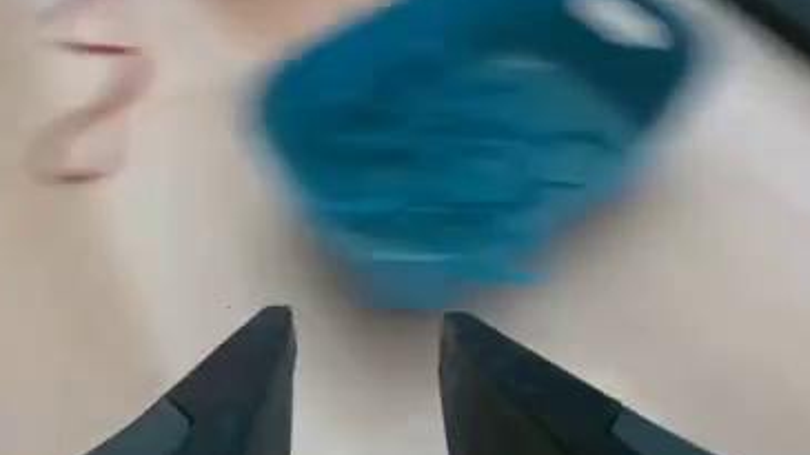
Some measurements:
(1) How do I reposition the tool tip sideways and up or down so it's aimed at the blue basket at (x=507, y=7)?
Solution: Right: 7.4 centimeters / up: 3.1 centimeters
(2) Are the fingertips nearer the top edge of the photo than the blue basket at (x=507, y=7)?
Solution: No
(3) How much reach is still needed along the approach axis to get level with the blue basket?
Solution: 22.1 centimeters
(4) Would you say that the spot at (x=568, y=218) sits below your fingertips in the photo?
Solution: No
